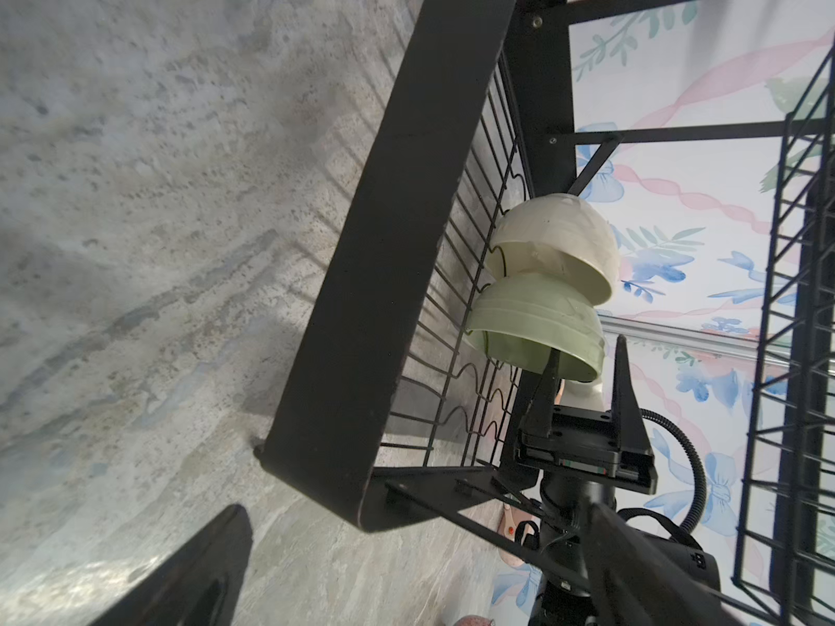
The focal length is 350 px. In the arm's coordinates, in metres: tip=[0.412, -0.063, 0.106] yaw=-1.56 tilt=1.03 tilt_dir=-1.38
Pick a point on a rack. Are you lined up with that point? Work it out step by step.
Rack: pixel (346, 304)
Spot straight below the gripper: (341, 477)
Error right in the image ~ 0.031 m
Error up in the image ~ 0.042 m
Image right, in the arm's axes = (cos(yaw), sin(yaw)) = (cos(-1.56), sin(-1.56)) = (0.011, -1.000)
Image up, in the arm's axes = (-sin(yaw), cos(yaw)) = (1.000, 0.011)
Move = error right * image right + error up * image up = 0.031 * (0.011, -1.000) + 0.042 * (1.000, 0.011) = (0.042, -0.031) m
Goal = tip + move = (0.412, -0.063) + (0.042, -0.031) = (0.454, -0.094) m
Length of the move = sqrt(0.042**2 + (-0.031)**2) = 0.052 m
Lined up (within 0.02 m)? 0.052 >= 0.02, so no
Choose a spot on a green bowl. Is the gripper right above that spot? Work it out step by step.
Green bowl: pixel (531, 325)
Spot straight below the gripper: (341, 477)
Error right in the image ~ 0.172 m
Error up in the image ~ -0.003 m
Image right, in the arm's axes = (cos(yaw), sin(yaw)) = (cos(-1.56), sin(-1.56)) = (0.011, -1.000)
Image up, in the arm's axes = (-sin(yaw), cos(yaw)) = (1.000, 0.011)
Move = error right * image right + error up * image up = 0.172 * (0.011, -1.000) + (-0.003) * (1.000, 0.011) = (-0.001, -0.172) m
Goal = tip + move = (0.412, -0.063) + (-0.001, -0.172) = (0.411, -0.235) m
Length of the move = sqrt((-0.001)**2 + (-0.172)**2) = 0.172 m
Lined up (within 0.02 m)? 0.172 >= 0.02, so no
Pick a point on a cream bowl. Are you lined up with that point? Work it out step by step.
Cream bowl: pixel (553, 244)
Spot straight below the gripper: (341, 477)
Error right in the image ~ 0.212 m
Error up in the image ~ 0.046 m
Image right, in the arm's axes = (cos(yaw), sin(yaw)) = (cos(-1.56), sin(-1.56)) = (0.011, -1.000)
Image up, in the arm's axes = (-sin(yaw), cos(yaw)) = (1.000, 0.011)
Move = error right * image right + error up * image up = 0.212 * (0.011, -1.000) + 0.046 * (1.000, 0.011) = (0.048, -0.211) m
Goal = tip + move = (0.412, -0.063) + (0.048, -0.211) = (0.460, -0.274) m
Length of the move = sqrt(0.048**2 + (-0.211)**2) = 0.216 m
Lined up (within 0.02 m)? 0.216 >= 0.02, so no
